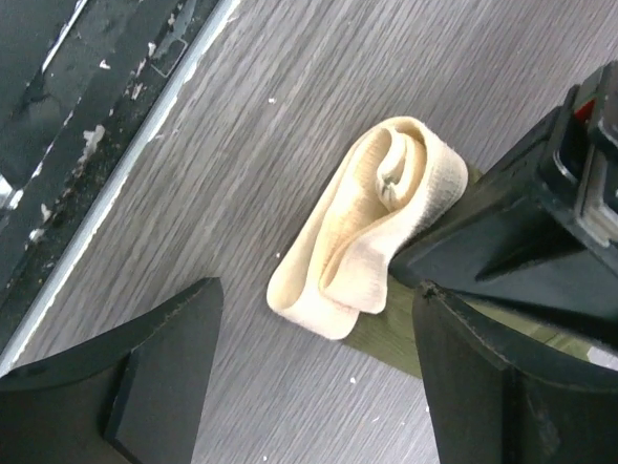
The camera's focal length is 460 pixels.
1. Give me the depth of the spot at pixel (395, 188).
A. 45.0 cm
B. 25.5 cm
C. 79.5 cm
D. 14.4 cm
D
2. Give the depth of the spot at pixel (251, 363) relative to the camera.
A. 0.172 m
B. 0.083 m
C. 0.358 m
A
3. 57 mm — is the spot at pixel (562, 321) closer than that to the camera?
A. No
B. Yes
A
